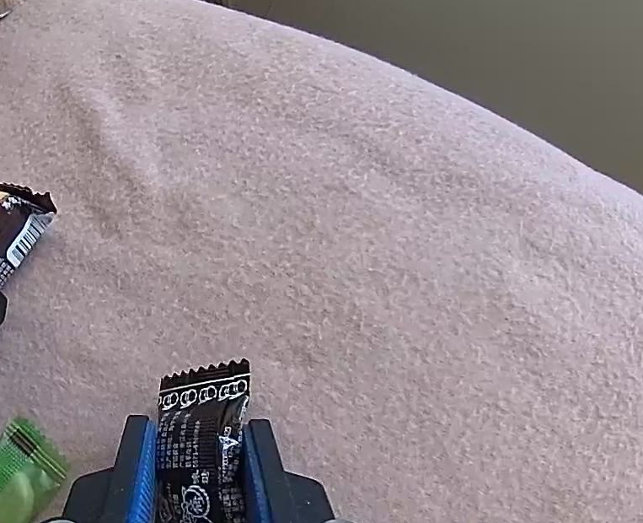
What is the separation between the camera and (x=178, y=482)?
10.7 cm

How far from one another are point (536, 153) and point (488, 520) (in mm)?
121

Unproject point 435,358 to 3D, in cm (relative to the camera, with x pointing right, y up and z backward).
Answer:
(3.2, -2.6, -13.8)

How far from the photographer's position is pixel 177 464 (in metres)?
0.107

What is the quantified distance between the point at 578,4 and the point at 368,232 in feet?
1.617

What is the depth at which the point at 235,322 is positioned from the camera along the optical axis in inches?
5.52

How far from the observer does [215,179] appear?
16.1cm

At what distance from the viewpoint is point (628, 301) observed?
0.486 ft

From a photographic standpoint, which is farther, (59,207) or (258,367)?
(59,207)

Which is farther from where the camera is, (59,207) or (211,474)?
(59,207)

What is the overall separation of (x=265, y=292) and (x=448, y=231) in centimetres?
5.9

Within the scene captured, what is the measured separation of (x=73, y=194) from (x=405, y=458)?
0.131 metres

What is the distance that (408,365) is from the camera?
0.137 m

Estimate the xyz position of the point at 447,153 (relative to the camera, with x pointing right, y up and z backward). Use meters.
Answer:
(0.043, 0.036, -0.169)

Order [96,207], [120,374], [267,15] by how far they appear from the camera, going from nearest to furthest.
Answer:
[120,374], [96,207], [267,15]

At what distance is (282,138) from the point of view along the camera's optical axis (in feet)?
0.554

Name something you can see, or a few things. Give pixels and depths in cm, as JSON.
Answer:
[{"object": "small black candy packet", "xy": [201, 470], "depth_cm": 10.6}, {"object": "green candy packet", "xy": [2, 491], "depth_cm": 11.0}]

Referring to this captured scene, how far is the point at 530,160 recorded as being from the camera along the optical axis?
0.563 feet
